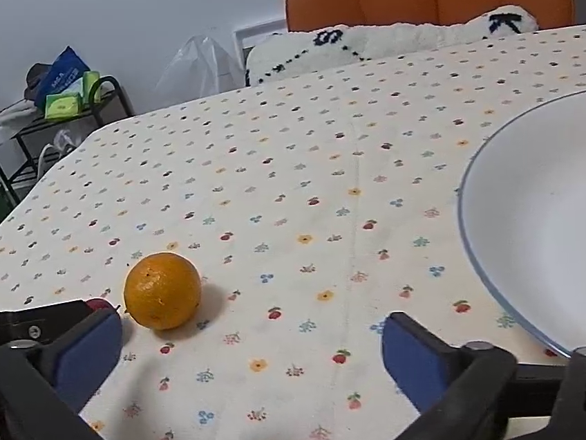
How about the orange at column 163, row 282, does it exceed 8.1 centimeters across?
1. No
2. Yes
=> 1
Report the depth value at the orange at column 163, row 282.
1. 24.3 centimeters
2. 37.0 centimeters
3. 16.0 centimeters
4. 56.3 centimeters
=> 1
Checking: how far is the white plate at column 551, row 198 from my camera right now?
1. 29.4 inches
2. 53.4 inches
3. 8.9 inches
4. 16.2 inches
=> 3
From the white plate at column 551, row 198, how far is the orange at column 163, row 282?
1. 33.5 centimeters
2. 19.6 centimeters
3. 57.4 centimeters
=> 2
